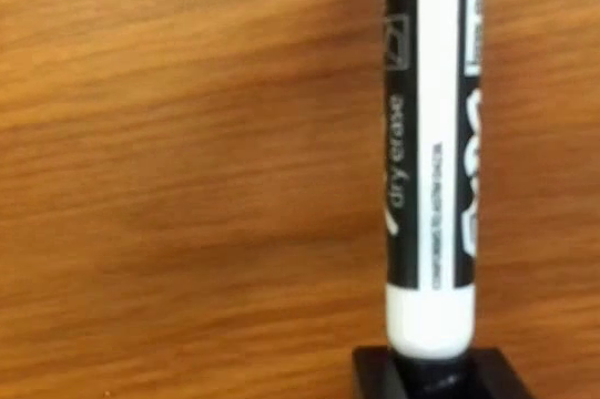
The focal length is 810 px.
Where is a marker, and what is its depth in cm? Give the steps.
Pixel: (435, 121)
Edge pixels: (385, 139), (480, 139)
Size in the image = 480 - 385 = 95 px
Physical size ≈ 1.7 cm
Depth = focal length × physical size / size in the image = 810 × 1.7 / 95 = 14.5 cm
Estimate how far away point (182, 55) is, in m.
0.19
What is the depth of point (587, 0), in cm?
17.8
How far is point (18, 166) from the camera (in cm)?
20.7
